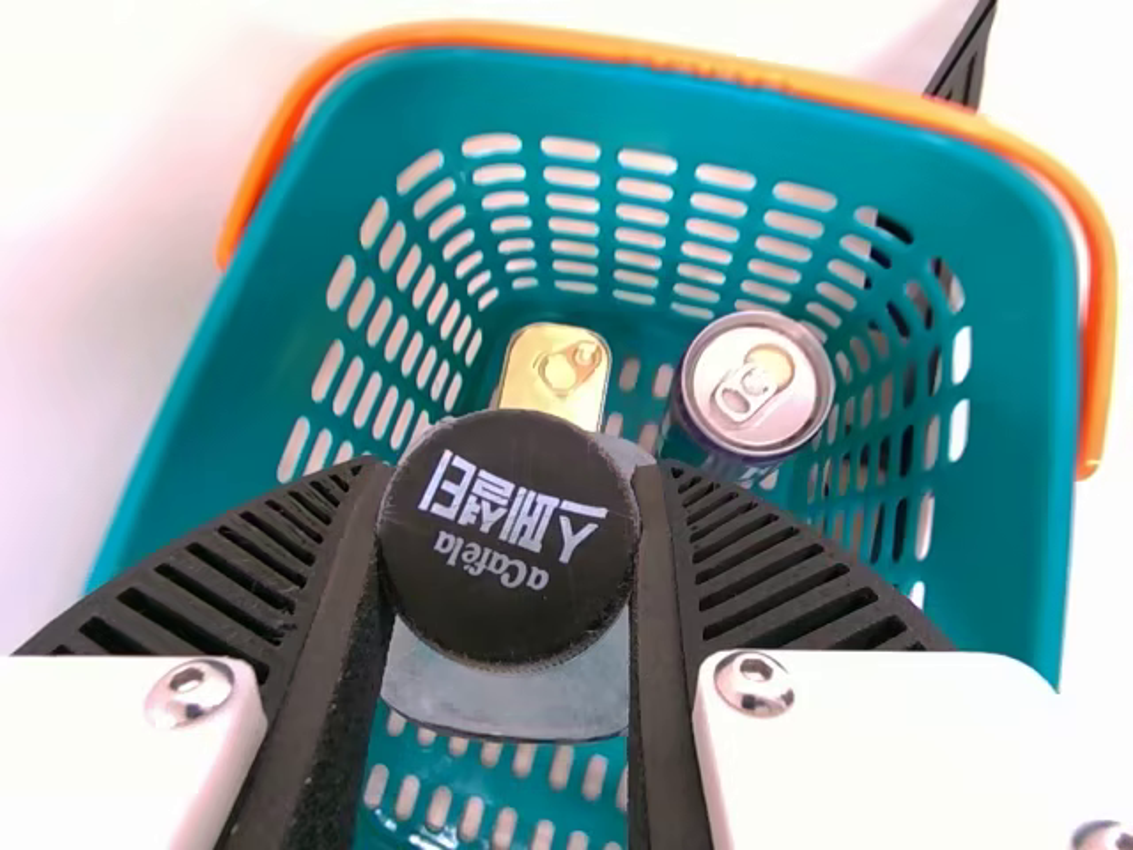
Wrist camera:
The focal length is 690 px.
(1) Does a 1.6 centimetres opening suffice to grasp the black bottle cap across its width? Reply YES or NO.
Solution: NO
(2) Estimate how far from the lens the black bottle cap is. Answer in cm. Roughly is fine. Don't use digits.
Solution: ten centimetres
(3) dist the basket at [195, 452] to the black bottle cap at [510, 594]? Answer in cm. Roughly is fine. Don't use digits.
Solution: fifteen centimetres
